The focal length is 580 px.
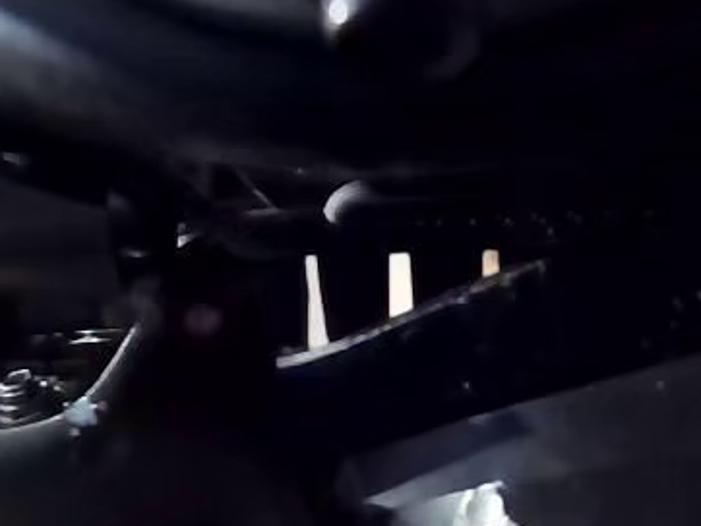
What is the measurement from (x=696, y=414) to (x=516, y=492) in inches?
0.85

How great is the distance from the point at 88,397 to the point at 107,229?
0.018 metres

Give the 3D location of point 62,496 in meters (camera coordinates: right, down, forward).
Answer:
(-0.030, 0.024, 0.058)

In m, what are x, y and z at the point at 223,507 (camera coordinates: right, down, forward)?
(-0.015, 0.028, 0.064)

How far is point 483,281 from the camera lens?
0.072 metres

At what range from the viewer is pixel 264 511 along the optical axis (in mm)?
67

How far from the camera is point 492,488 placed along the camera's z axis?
0.241 ft

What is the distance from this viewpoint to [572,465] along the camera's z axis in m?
0.067

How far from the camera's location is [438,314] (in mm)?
71

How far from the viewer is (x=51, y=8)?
48 mm

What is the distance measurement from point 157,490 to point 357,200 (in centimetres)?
4.0

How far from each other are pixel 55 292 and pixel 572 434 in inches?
2.38

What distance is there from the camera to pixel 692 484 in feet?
0.206

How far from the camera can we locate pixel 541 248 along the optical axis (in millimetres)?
70

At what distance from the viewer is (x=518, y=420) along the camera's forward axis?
6.8 centimetres

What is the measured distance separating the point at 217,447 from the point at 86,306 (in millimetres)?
21

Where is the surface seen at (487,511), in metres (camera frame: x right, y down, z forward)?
(0.017, 0.031, 0.070)

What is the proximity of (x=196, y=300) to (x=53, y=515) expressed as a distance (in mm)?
27
